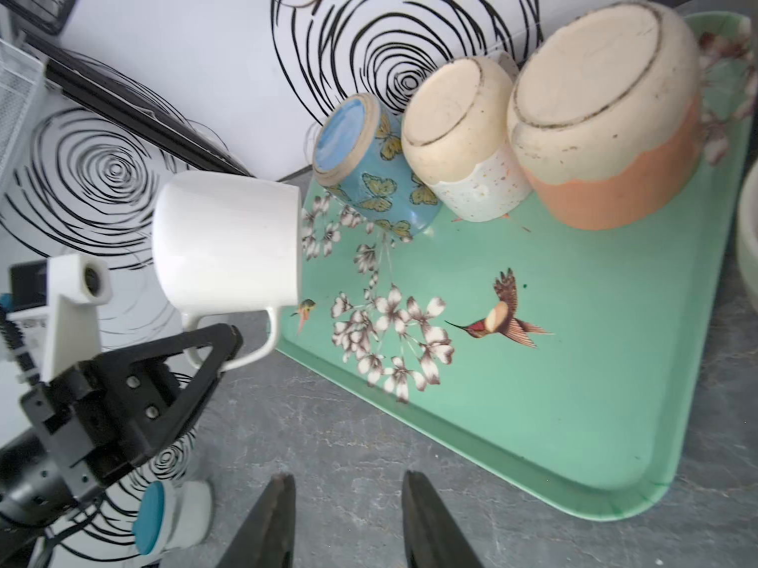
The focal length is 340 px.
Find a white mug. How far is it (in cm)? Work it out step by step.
Pixel: (226, 221)
Edges: (156, 271), (300, 270)
Span in pixels = √((300 - 156)² + (271 - 270)²) = 144 px
Real span ≈ 7.9 cm
Distance from the camera = focal length · real span / span in pixels = 340 · 7.9 / 144 = 18.7 cm
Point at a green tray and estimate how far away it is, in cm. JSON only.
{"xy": [570, 413], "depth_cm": 21.9}
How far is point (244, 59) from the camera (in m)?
0.46
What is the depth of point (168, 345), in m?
0.21
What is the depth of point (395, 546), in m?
0.28
